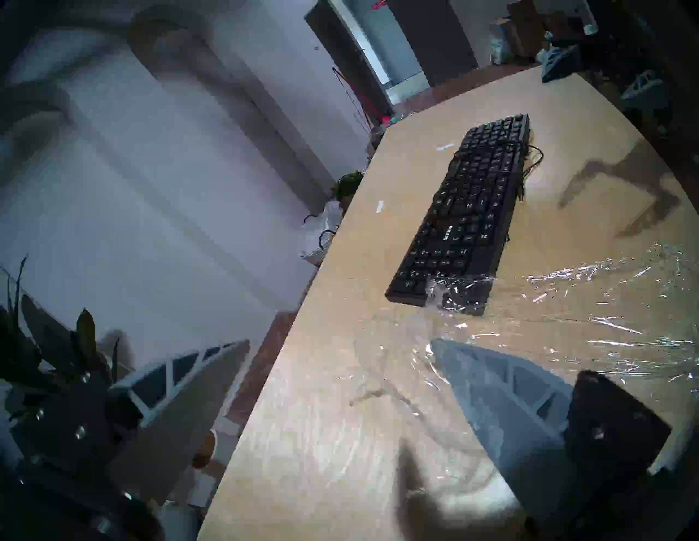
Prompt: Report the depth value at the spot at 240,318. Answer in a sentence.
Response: The camera is 176 centimeters from the spot at 240,318.

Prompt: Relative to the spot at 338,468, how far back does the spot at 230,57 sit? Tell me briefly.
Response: Around 165 centimeters, I think.

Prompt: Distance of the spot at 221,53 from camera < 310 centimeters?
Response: yep

